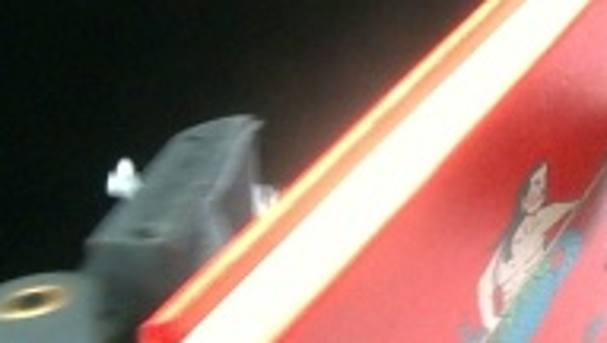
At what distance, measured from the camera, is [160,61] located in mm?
1062

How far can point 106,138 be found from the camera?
3.520 feet

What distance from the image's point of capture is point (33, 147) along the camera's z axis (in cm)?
103.7

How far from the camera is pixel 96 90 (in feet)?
3.41

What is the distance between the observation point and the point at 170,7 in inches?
40.86

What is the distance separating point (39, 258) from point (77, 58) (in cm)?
31.8

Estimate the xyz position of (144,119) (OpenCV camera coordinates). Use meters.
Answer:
(-0.240, -0.082, 1.086)

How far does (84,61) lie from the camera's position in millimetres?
1017

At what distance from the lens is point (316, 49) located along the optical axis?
1.16 m

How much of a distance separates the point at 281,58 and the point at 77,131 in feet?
1.09

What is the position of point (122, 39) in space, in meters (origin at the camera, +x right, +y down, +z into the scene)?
(-0.261, -0.193, 1.027)

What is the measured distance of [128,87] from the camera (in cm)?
105.8

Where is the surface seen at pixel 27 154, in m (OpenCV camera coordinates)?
(-0.392, -0.027, 1.035)

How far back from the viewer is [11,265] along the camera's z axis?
1.09 meters
